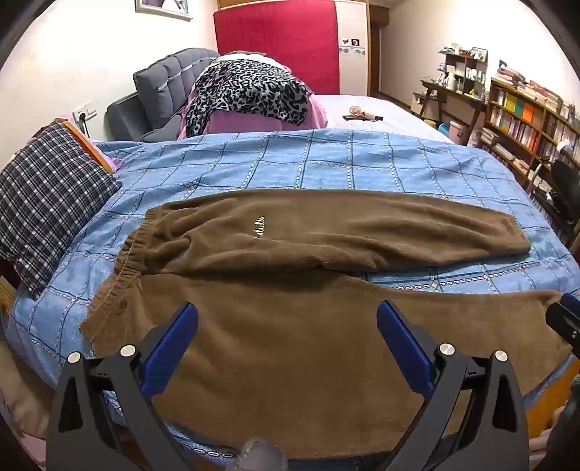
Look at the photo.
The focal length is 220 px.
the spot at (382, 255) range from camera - 31.9 cm
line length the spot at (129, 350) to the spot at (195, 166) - 63.0 cm
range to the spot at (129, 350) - 6.1 cm
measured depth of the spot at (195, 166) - 59.5 cm
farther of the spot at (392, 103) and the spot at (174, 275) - the spot at (392, 103)
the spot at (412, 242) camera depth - 35.0 cm
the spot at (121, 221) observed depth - 42.8 cm
